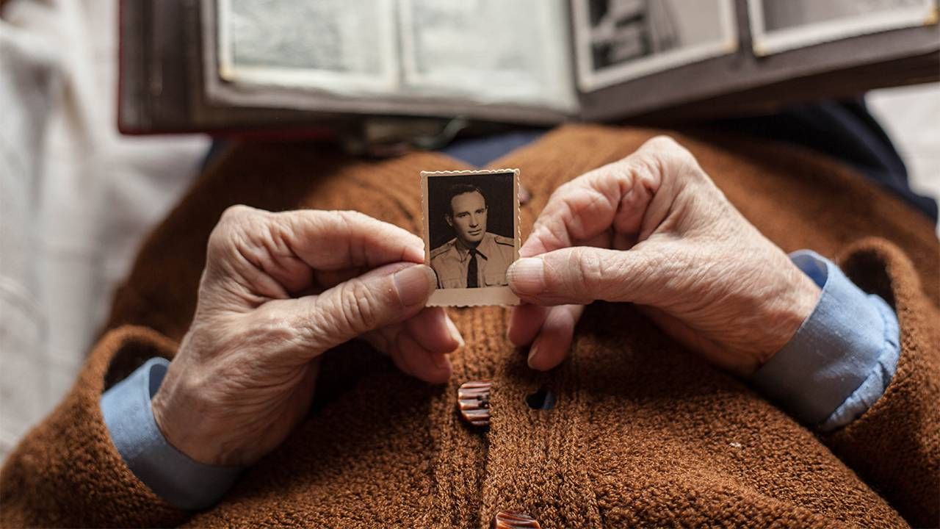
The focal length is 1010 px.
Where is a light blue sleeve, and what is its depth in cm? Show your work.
Pixel: (834, 352)
Endpoints: (813, 425), (855, 284)
Span in pixels = √((855 - 813)² + (425 - 284)²) = 147 px
Actual span ≈ 7.7 cm
Depth = focal length · actual span / span in pixels = 1010 · 7.7 / 147 = 52.9 cm
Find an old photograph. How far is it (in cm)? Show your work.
Pixel: (471, 234)
Endpoints: (470, 171), (473, 304)
Span in pixels = √((473 - 470)² + (304 - 171)²) = 133 px
Actual span ≈ 5.9 cm
Depth = focal length · actual span / span in pixels = 1010 · 5.9 / 133 = 44.8 cm
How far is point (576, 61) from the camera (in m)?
0.70
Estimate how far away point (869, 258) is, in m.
0.59
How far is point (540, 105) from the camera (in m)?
0.69
